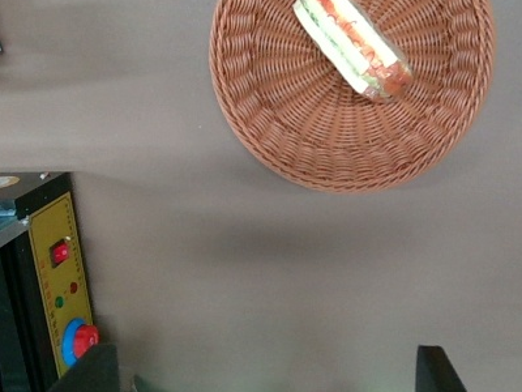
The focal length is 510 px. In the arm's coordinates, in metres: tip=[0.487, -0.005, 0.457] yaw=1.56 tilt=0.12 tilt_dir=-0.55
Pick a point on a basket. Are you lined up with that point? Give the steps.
Basket: at (279, 106)
Where the gripper would land: (318, 134)
Offset right in the picture ≈ -0.044 m
Offset up in the picture ≈ 0.034 m
Picture right, in the arm's axes = (cos(yaw), sin(yaw)) = (cos(1.56), sin(1.56)) = (0.011, 1.000)
Picture up, in the arm's axes = (-sin(yaw), cos(yaw)) = (-1.000, 0.011)
Move = offset right × picture right + offset up × picture up = -0.044 × (0.011, 1.000) + 0.034 × (-1.000, 0.011) = (-0.034, -0.044) m
Goal = tip + move = (0.487, -0.005) + (-0.034, -0.044) = (0.453, -0.049) m
Length of the move = √((-0.034)² + (-0.044)²) = 0.056 m
Lined up (within 0.02 m)? 0.056 ≥ 0.02, so no
